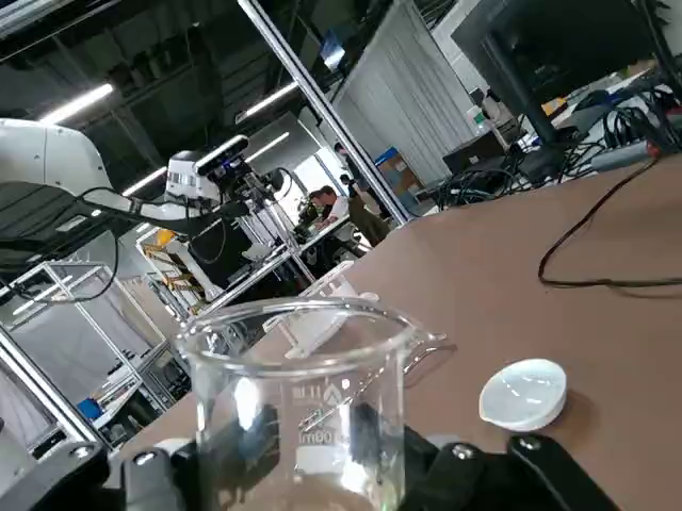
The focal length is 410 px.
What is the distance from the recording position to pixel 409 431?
0.380 feet

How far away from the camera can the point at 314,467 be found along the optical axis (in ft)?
0.33

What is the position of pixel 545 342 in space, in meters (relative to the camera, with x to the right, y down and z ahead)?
(0.187, 0.079, 0.379)

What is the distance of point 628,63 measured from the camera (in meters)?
0.83

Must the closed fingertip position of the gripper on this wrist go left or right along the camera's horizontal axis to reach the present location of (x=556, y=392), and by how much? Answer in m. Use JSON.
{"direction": "right", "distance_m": 0.158}

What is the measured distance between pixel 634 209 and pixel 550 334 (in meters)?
0.23

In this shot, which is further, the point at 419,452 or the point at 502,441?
the point at 502,441

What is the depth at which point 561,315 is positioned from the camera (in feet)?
1.31

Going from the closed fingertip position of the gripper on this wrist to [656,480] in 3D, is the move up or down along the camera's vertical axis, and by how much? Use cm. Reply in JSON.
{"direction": "down", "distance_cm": 6.5}

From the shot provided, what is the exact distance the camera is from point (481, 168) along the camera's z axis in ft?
3.53

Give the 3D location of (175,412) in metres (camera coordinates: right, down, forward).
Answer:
(-0.451, 0.419, 1.106)

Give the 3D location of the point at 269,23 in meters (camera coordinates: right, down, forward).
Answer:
(-0.231, -0.736, 1.291)

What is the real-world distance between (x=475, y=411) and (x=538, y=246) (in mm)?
304

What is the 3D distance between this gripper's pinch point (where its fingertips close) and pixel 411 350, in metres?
0.39

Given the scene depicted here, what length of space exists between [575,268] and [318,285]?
48.3 centimetres

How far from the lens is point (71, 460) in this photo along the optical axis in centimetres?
9.3

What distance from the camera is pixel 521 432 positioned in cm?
29.8

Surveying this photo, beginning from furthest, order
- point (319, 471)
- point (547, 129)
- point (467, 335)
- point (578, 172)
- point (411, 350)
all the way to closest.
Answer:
point (547, 129)
point (578, 172)
point (411, 350)
point (467, 335)
point (319, 471)

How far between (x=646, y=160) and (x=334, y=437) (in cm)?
68.5

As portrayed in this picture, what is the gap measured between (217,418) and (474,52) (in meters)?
1.24

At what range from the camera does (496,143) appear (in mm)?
1163

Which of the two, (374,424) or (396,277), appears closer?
(374,424)

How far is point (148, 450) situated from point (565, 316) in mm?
390

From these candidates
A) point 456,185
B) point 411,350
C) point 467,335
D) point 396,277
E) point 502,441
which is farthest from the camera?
point 456,185

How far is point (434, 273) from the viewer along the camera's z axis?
75.6 cm

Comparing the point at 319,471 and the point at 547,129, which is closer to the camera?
the point at 319,471

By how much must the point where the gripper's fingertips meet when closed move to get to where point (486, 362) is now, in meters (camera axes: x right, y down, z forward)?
(0.152, 0.050, 0.254)
